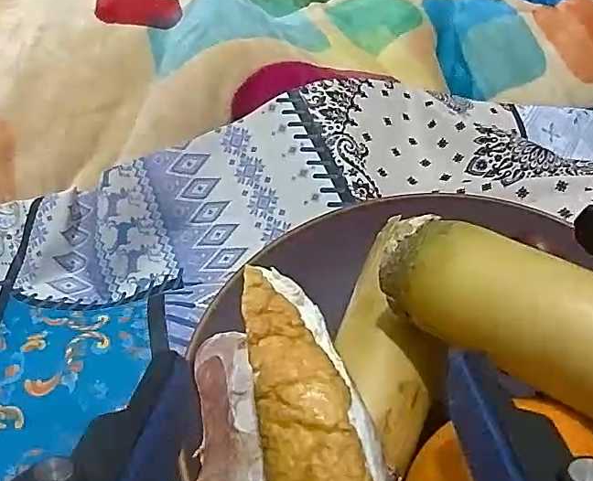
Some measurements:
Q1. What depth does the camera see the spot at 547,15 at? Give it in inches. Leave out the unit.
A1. 20

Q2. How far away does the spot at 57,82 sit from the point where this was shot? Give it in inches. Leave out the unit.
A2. 16

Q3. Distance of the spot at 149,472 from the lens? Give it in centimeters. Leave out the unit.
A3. 9

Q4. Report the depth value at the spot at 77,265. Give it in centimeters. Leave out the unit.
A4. 35

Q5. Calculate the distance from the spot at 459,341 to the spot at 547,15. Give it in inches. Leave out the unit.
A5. 19

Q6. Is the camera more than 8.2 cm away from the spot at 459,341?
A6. yep

